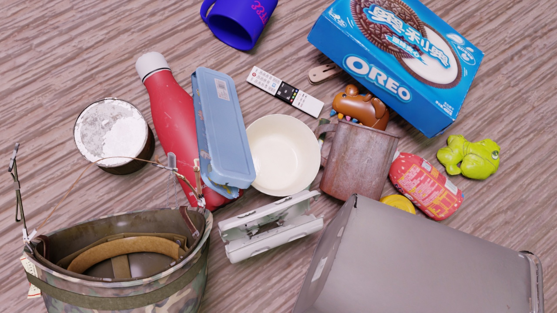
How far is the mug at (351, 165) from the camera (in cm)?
56.8
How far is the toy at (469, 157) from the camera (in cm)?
64.2
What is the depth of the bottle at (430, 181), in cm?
60.3
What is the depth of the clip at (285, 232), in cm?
50.9
